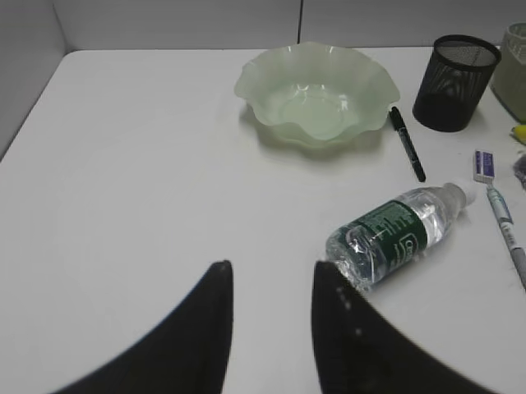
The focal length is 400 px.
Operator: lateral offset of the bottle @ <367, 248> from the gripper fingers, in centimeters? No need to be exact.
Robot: Right 9 centimeters
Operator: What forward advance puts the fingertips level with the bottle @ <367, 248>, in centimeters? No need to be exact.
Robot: Approx. 22 centimeters
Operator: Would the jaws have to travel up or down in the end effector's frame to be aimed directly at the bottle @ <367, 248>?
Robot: Down
